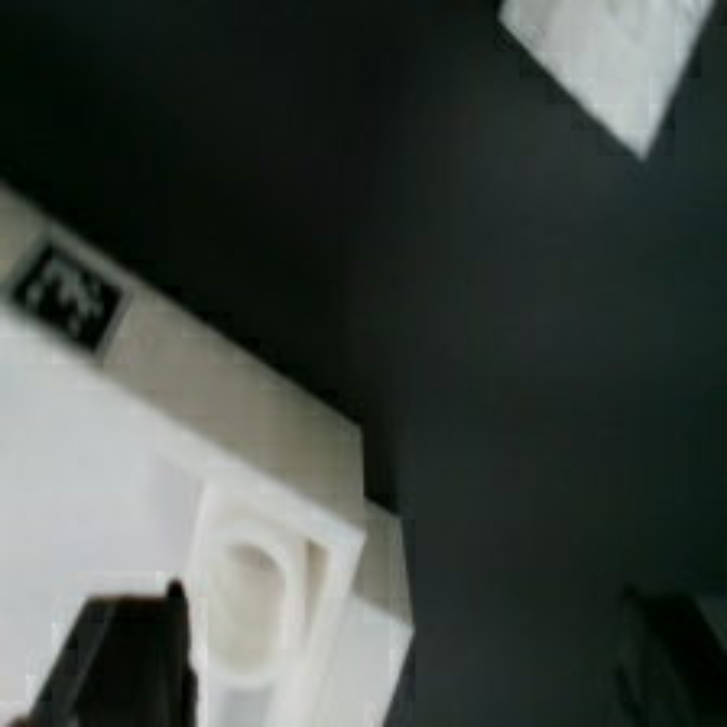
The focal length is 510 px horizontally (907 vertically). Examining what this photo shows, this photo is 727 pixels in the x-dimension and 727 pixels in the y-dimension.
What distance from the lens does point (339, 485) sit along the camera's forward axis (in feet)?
0.47

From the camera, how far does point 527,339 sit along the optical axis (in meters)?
0.16

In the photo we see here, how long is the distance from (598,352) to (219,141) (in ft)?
0.39

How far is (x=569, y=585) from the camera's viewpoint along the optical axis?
185 mm

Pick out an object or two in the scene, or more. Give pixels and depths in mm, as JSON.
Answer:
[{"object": "round socket", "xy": [254, 602], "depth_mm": 152}]

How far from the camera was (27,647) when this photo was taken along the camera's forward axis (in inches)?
6.88

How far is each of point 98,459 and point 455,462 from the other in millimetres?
112

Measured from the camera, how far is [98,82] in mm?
132

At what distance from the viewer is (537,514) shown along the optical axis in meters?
0.18

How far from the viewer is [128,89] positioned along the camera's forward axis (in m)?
0.13

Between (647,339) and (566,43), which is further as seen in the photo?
(647,339)

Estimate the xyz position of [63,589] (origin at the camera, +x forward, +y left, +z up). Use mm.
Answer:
(170, 101, -43)

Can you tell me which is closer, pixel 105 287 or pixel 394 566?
pixel 105 287

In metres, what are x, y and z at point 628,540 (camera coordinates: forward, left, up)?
(0.182, -0.091, -0.036)

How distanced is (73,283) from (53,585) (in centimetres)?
7.2

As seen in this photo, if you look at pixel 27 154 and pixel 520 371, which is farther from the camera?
pixel 520 371

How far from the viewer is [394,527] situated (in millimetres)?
169

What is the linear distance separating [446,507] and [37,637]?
141mm
